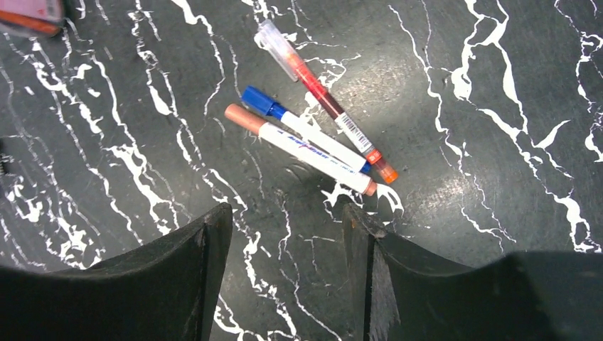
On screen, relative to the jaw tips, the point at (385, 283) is lower.
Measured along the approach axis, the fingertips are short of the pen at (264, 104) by 95mm.
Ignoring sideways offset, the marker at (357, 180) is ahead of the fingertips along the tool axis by 52mm.
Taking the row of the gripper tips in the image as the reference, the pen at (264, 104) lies above it.
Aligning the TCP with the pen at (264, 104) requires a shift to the left.
